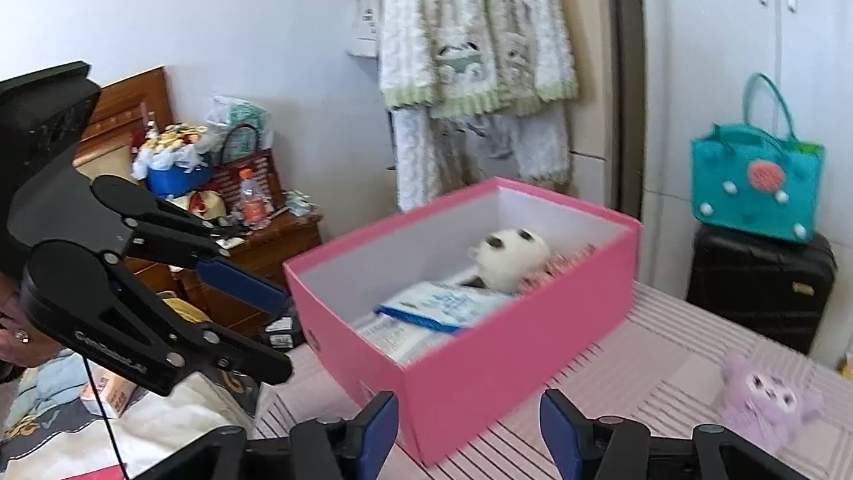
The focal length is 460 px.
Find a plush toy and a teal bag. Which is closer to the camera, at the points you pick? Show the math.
Plush toy: at (505, 257), depth ~ 49.4 cm
Teal bag: at (754, 182), depth ~ 79.7 cm
Compare the depths: 49.4 < 79.7
Closer to the camera: plush toy
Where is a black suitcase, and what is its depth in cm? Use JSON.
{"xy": [771, 287], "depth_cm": 83.9}
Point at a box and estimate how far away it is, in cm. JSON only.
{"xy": [458, 389], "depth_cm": 31.5}
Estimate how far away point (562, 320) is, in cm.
37.7
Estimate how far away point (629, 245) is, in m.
0.415
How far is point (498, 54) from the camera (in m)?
1.084
